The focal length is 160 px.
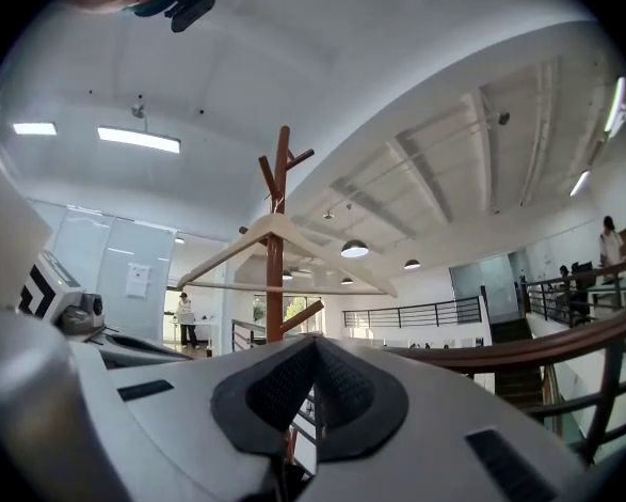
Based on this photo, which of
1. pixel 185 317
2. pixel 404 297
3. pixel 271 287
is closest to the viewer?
pixel 271 287

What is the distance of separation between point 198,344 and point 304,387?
17.828ft

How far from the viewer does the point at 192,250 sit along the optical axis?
3.299 metres

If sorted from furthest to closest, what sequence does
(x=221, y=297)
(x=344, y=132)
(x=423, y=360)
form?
(x=221, y=297)
(x=344, y=132)
(x=423, y=360)

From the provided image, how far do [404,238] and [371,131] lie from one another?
5010 millimetres

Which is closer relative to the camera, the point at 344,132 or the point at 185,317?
the point at 344,132

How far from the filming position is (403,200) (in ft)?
11.802

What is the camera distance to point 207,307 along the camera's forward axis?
11.709 ft

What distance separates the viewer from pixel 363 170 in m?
2.886

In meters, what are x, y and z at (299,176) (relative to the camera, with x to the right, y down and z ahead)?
(-0.123, -0.652, 1.346)

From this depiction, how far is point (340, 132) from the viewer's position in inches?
38.56

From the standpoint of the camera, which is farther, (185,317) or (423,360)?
(185,317)

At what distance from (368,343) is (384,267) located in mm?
3150

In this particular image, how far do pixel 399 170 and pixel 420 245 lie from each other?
128.24 inches

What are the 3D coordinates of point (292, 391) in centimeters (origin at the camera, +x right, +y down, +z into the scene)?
(-1.2, 8.1, 7.4)

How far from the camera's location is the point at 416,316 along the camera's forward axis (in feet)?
15.562

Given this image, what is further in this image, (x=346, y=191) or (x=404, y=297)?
(x=404, y=297)

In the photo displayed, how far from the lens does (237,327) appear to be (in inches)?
101.18

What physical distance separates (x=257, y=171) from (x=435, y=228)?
17.886ft

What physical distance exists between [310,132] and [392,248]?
5.046 meters

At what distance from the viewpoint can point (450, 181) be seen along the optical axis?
2.829 metres

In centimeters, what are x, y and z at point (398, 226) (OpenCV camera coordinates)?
(255.9, -73.8, 447.5)

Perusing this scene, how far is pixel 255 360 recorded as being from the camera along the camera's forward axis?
6.6 centimetres
